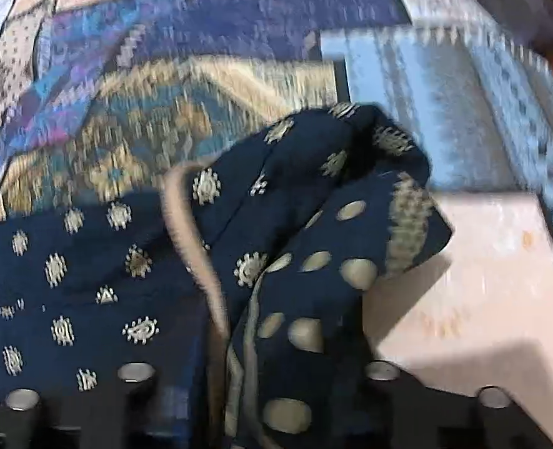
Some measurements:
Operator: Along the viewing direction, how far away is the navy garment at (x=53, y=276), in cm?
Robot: 15.3 centimetres
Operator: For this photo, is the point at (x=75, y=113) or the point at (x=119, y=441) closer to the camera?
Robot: The point at (x=119, y=441)
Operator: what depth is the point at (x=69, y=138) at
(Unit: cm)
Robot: 20.6 centimetres
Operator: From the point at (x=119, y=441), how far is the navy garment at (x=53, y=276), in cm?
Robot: 12.5 centimetres
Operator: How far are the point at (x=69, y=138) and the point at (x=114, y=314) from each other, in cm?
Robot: 12.6 centimetres
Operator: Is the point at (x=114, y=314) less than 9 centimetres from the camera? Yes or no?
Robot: No
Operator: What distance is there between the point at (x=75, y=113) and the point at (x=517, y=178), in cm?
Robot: 26.0 centimetres
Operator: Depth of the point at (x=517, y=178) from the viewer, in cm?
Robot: 15.6 centimetres
